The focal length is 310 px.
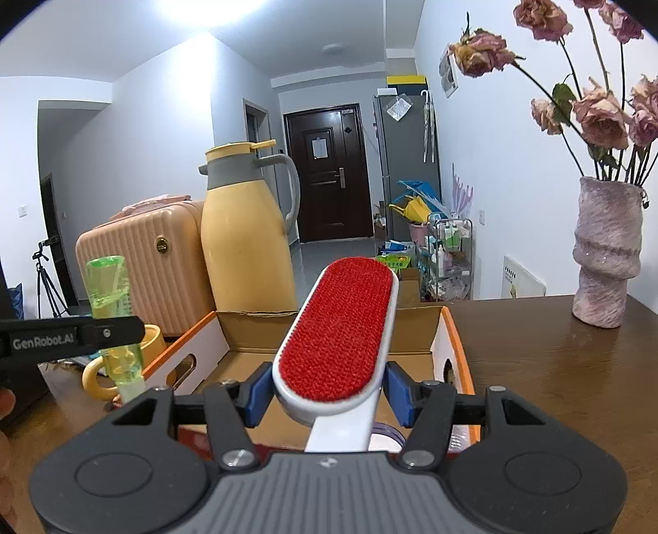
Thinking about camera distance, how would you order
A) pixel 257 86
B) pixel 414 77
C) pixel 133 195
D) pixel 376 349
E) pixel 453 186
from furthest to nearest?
1. pixel 257 86
2. pixel 133 195
3. pixel 414 77
4. pixel 453 186
5. pixel 376 349

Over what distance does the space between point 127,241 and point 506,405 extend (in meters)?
0.548

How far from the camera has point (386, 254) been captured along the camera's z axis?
279.6 cm

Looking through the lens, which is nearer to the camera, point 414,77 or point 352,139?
point 414,77

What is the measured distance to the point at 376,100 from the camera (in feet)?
7.989

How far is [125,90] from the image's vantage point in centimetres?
215.8

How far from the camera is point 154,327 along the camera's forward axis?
1.275 ft

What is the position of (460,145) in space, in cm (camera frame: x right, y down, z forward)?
(89.0, -103.2, 176.8)

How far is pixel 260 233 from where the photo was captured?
0.428 m

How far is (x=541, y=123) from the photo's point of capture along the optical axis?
1.145 feet

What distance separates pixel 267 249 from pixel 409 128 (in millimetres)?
2670

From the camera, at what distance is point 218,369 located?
408 millimetres

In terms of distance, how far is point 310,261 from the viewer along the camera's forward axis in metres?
3.931

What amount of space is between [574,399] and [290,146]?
15.647 feet

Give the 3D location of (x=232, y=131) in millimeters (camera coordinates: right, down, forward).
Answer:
(-989, -1674, 2666)

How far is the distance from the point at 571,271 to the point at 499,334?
2.018 ft

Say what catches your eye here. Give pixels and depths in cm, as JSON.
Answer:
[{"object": "box", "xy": [450, 349], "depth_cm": 29.3}, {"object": "brown table", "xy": [535, 370], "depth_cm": 31.4}]

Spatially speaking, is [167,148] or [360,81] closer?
[167,148]
